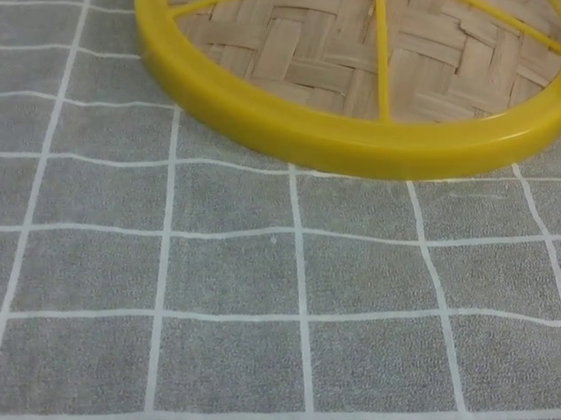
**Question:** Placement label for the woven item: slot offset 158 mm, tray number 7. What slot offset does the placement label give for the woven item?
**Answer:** 158 mm

**Question:** The spot at pixel column 482, row 363 vs the spot at pixel column 239, row 67: is the first one nearer the camera? Yes or no?
**Answer:** Yes.

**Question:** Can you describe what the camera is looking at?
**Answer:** A round woven item with a smooth rim and thin spokes sits at the top of the view, partly cut off by the edge of the photo. Beneath it is a cloth with a grid of pale lines, and the rest of the cloth is empty.

**Question:** What's the distance to the point at column 364, row 42 from the camera position? [centimeters] Leave out the unit.
**Answer:** 34.9

**Question:** What's the distance from my viewpoint to the spot at pixel column 54, row 412? [centimeters] Leave out the unit.
**Answer:** 23.4

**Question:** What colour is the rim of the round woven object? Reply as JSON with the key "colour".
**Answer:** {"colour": "yellow"}

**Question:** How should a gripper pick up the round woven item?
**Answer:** Grip it gently by its solid rim and avoid pressing on the woven strips.

